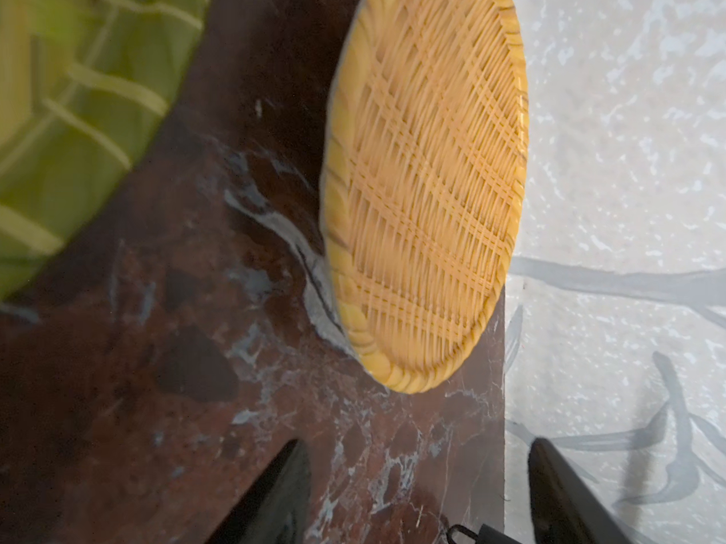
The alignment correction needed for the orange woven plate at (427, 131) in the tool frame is 0.004 m right and 0.052 m up.
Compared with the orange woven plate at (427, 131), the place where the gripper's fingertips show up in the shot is lower.
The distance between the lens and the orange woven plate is 0.168 m.
